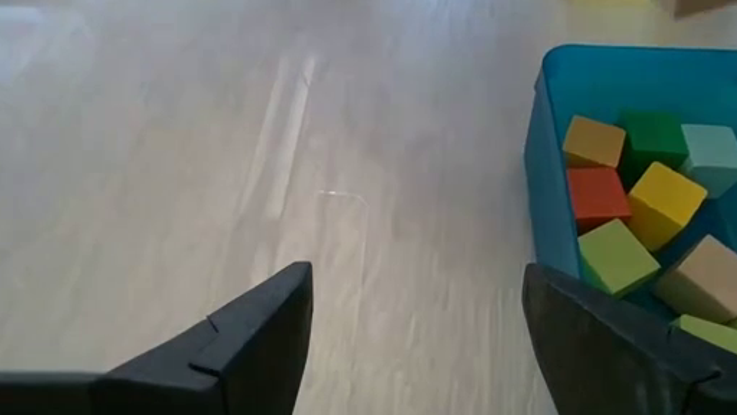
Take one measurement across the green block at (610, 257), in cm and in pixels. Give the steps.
Physical size ~ 3.2 cm
Endpoints: (588, 232), (636, 287)
Apparent size = sqrt((636 - 588)**2 + (287 - 232)**2) = 73 px
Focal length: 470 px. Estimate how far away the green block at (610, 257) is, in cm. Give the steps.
Depth = focal length * physical size / apparent size = 470 * 3.2 / 73 = 20.6 cm
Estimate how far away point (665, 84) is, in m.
0.259
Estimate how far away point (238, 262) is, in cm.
26.2
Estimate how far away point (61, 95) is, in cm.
33.7
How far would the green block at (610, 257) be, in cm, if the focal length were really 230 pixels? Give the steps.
Depth = focal length * physical size / apparent size = 230 * 3.2 / 73 = 10.1 cm
